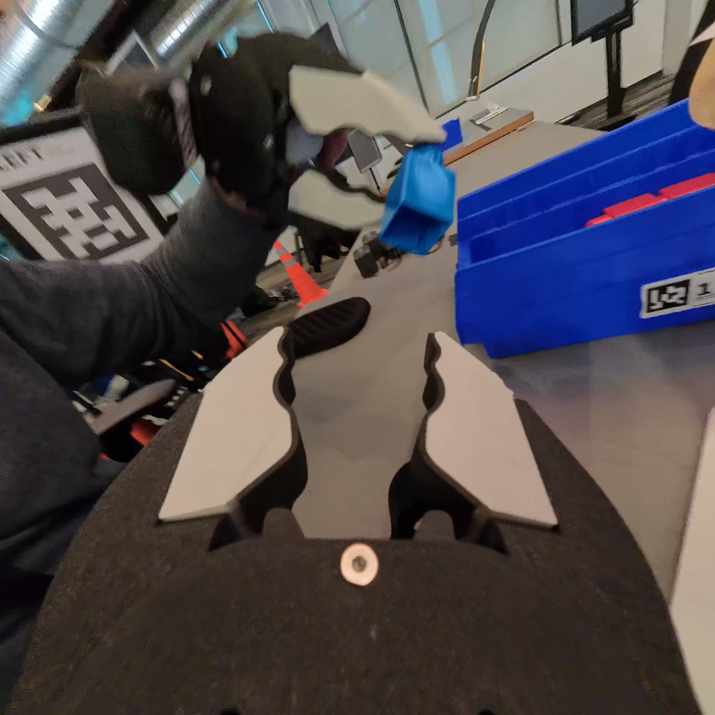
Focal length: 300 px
Need depth of the spot at column 533, row 44 from the camera.

approximately 137.0 inches

Ranking the bench at column 580, row 406 and the spot at column 246, row 456 by distance from the camera, which comes out farther?

the bench at column 580, row 406

Tell me: the blue plastic bin at column 561, row 301 or the spot at column 238, row 235, which is nearer the camera?

the blue plastic bin at column 561, row 301

Depth to the spot at column 200, row 308, please.

approximately 15.3 inches

In the actual world, the blue plastic bin at column 561, row 301 is how far from the spot at column 246, row 456?

approximately 9.7 inches

